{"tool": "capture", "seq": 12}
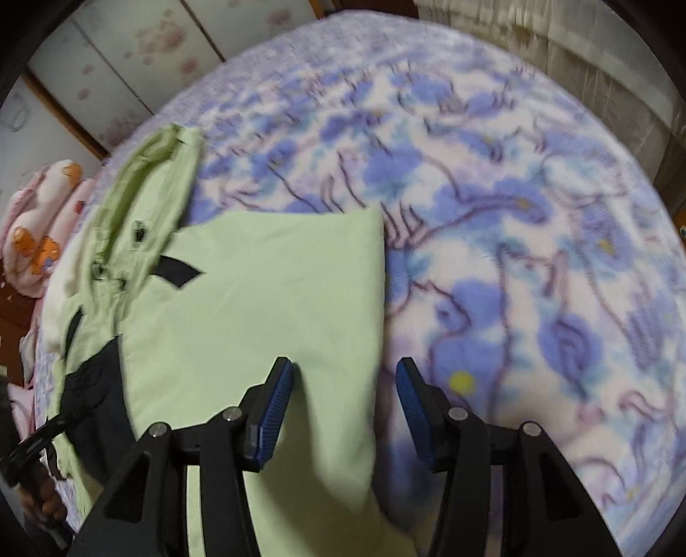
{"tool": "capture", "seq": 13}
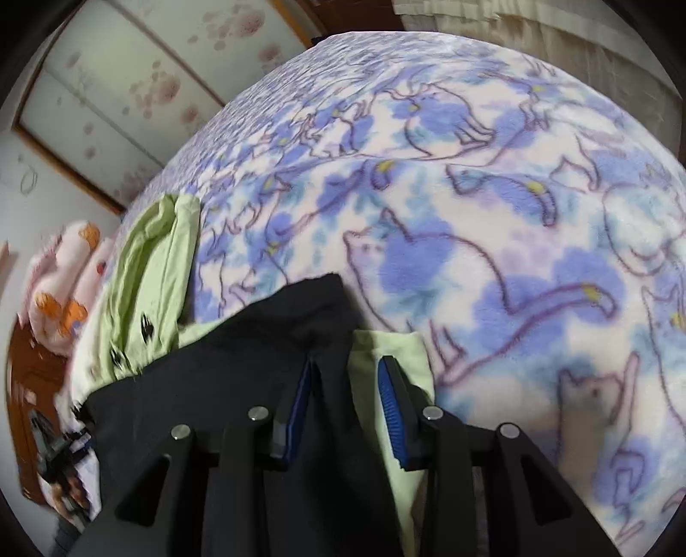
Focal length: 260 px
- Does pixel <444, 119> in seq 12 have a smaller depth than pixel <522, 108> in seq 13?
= No
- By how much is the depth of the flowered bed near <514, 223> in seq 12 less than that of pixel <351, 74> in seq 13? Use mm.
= 169
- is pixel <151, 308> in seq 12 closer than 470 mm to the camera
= Yes
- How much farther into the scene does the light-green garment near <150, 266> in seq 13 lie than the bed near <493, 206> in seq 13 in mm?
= 192
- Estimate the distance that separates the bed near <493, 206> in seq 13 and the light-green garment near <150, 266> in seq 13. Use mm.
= 410
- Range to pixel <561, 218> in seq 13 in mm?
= 97
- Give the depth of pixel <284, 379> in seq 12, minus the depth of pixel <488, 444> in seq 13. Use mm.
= 42
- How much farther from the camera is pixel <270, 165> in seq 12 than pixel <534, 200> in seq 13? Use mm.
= 119
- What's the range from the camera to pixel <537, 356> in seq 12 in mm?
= 104
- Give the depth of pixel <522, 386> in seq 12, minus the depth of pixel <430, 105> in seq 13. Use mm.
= -75
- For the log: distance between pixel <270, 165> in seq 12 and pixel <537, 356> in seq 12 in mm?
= 261
